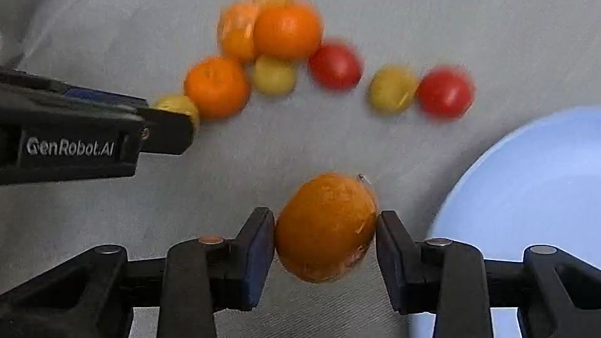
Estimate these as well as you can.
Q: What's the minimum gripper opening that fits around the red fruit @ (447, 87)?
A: 32 mm.
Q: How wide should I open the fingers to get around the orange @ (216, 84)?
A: 35 mm.
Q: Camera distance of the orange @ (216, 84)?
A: 267 mm.
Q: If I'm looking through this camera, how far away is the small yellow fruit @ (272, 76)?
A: 273 mm.
